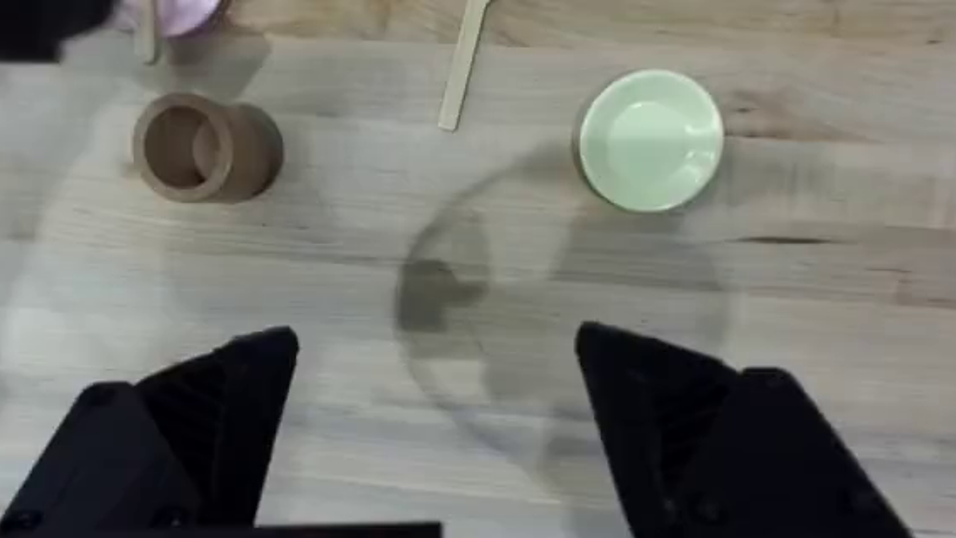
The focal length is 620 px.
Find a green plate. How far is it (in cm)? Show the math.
Location: (652, 134)
Opposite edges: (599, 193), (703, 89)
Apparent size = sqrt((703 - 599)**2 + (193 - 89)**2) = 147 px
True size ~ 8.0 cm
Distance = focal length * true size / apparent size = 620 * 8.0 / 147 = 33.7 cm
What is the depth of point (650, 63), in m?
0.357
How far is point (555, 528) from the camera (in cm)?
40.3
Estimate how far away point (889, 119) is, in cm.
34.8
